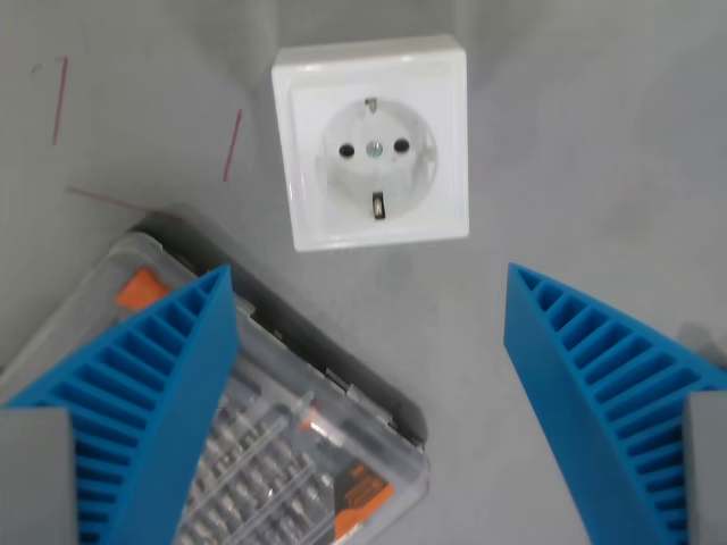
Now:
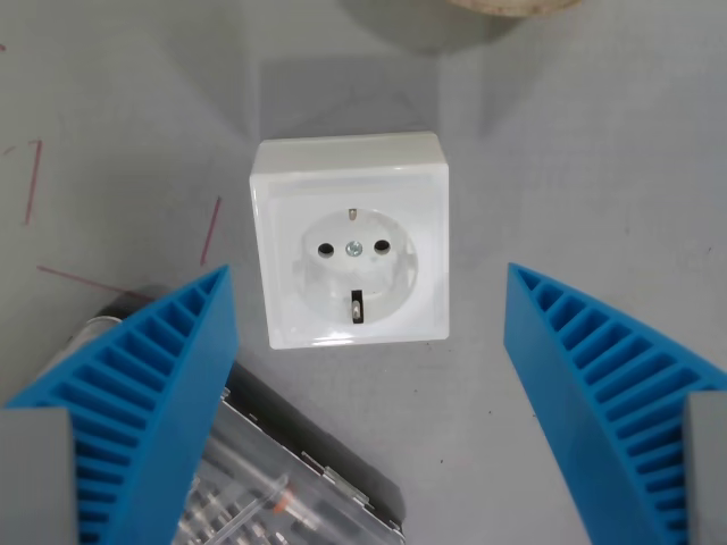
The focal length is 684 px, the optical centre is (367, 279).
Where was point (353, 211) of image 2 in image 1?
[373, 103]
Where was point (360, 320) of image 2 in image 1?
[382, 216]
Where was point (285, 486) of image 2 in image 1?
[311, 403]
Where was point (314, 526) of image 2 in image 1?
[339, 442]
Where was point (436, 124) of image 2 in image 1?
[452, 29]
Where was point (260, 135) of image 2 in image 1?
[278, 44]
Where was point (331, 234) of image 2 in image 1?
[351, 134]
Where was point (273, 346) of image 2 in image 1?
[297, 248]
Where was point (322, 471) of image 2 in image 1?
[346, 389]
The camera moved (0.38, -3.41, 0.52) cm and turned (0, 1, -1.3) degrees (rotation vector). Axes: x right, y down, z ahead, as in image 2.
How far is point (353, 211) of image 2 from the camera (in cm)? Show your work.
Match in image 1: (373, 103)
Lens distortion: small
With the camera's turn undone = (373, 103) rotated by (0, -1, 1.3) degrees = (365, 103)
Shift in y = 103 - 211 = -108 px
Pixels from centre = 103 - 279 = -176 px
Depth = (focal length * move down - pixels from centre * move ahead) / shift = (684 * (-3.41) - (-176) * 0.52) / (-108) = (-2332.44 - (-91.52)) / (-108) = -2240.92 / (-108) = 20.7 cm
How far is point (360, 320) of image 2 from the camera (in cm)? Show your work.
Match in image 1: (382, 216)
Lens distortion: small
With the camera's turn undone = (382, 216) rotated by (0, -1, 1.3) degrees = (371, 216)
Shift in y = 216 - 320 = -104 px
Pixels from centre = 216 - 279 = -63 px
Depth = (focal length * move down - pixels from centre * move ahead) / shift = (684 * (-3.41) - (-63) * 0.52) / (-104) = (-2332.44 - (-32.76)) / (-104) = -2299.68 / (-104) = 22.1 cm
